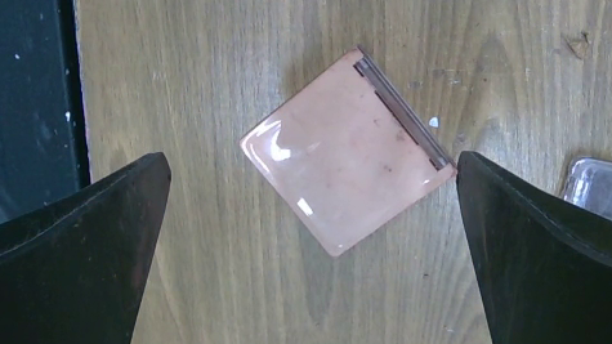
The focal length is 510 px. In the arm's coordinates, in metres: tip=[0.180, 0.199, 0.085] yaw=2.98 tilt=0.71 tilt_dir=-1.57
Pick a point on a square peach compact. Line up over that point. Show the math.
Square peach compact: at (345, 152)
Going straight down, the gripper lands at: (336, 120)
Gap right in the image ≈ 0.004 m
Gap up in the image ≈ -0.014 m
Image right, in the arm's axes = (cos(yaw), sin(yaw)) = (cos(2.98), sin(2.98)) = (-0.987, 0.161)
Image up, in the arm's axes = (-sin(yaw), cos(yaw)) = (-0.161, -0.987)
Move = gap right × image right + gap up × image up = 0.004 × (-0.987, 0.161) + (-0.014) × (-0.161, -0.987) = (-0.002, 0.014) m
Goal = tip + move = (0.180, 0.199) + (-0.002, 0.014) = (0.178, 0.213) m
Distance to move = √((-0.002)² + 0.014²) = 0.014 m
Already lined up (within 0.02 m)? 0.014 < 0.02, so yes
